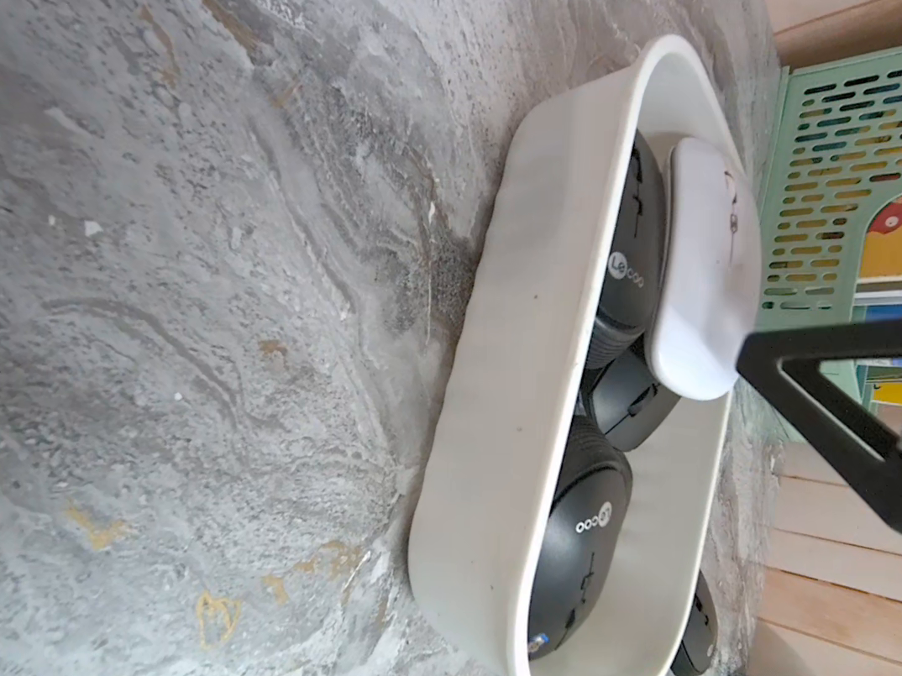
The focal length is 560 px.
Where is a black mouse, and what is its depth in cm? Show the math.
Pixel: (596, 473)
Opposite edges: (556, 648), (604, 438)
Size in the image = sqrt((604 - 556)**2 + (648 - 438)**2) = 215 px
Actual size ~ 8.5 cm
Depth = focal length * actual size / size in the image = 560 * 8.5 / 215 = 22.1 cm
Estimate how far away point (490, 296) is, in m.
0.21
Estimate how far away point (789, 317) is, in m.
0.47
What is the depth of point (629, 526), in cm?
30.6
